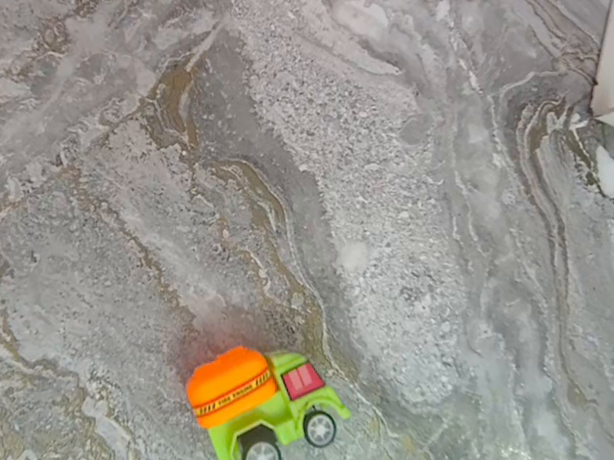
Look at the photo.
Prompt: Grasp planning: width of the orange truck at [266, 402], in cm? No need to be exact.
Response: 4

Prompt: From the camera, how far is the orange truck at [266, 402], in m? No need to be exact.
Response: 0.21

